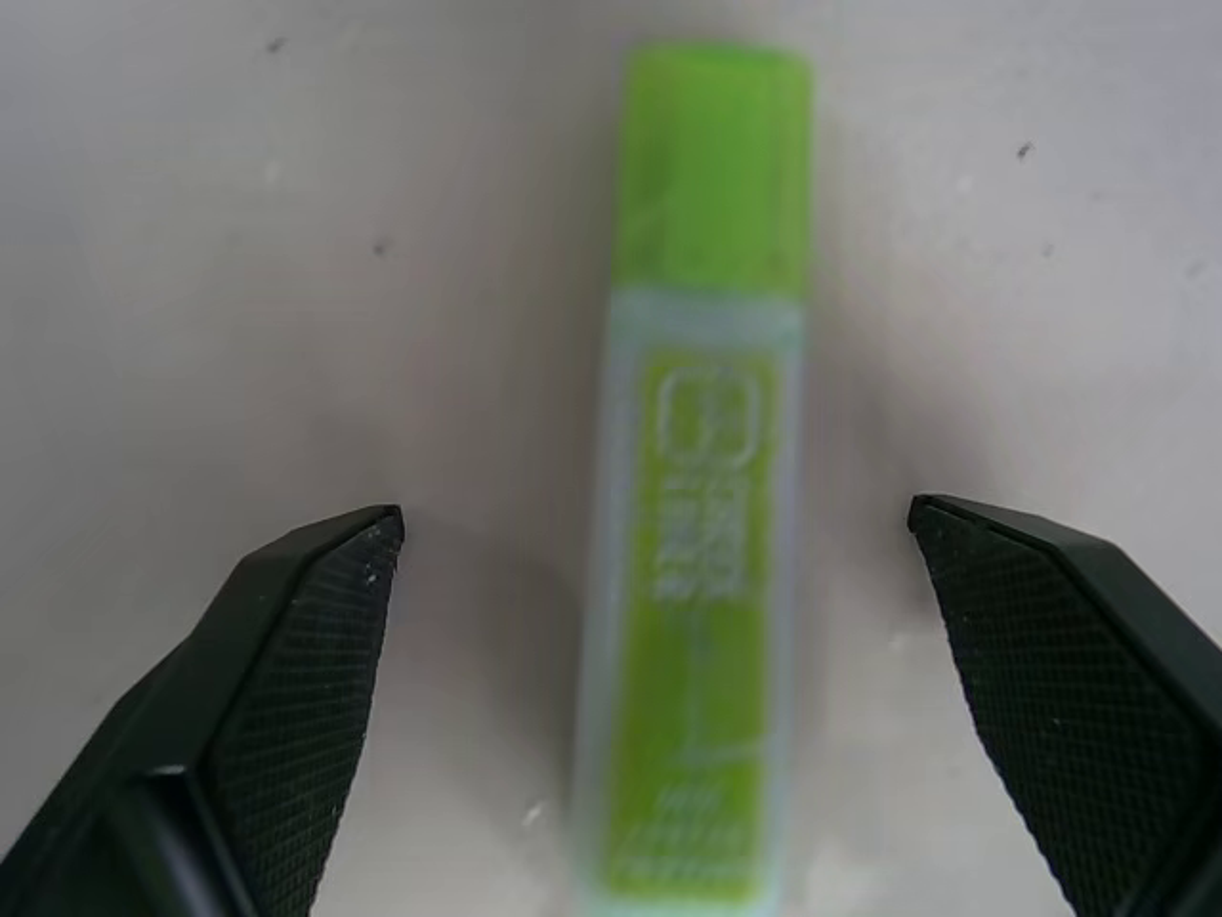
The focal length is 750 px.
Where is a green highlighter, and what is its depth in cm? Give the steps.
Pixel: (697, 480)
Edges: (598, 476), (792, 490)
Apparent size = sqrt((792 - 598)^2 + (490 - 476)^2) = 195 px
True size ≈ 2.3 cm
Distance = focal length * true size / apparent size = 750 * 2.3 / 195 = 8.8 cm
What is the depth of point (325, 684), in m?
0.075
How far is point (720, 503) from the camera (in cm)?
8.7
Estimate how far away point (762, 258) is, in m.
0.090
